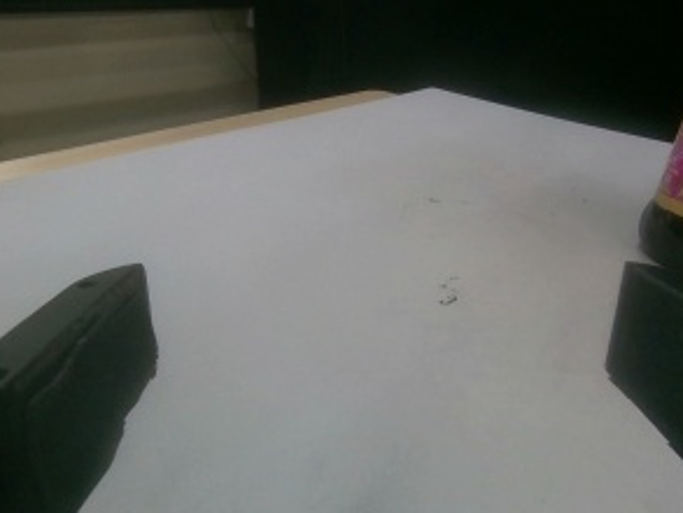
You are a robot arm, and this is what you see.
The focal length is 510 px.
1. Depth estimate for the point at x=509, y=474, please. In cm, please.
18.4 centimetres
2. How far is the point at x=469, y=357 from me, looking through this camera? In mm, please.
237 millimetres
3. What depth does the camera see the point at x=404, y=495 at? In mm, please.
174 millimetres
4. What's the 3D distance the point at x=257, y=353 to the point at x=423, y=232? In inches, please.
6.2 inches
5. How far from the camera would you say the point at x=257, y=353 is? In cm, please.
23.1 centimetres
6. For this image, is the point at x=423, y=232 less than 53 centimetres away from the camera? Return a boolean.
true
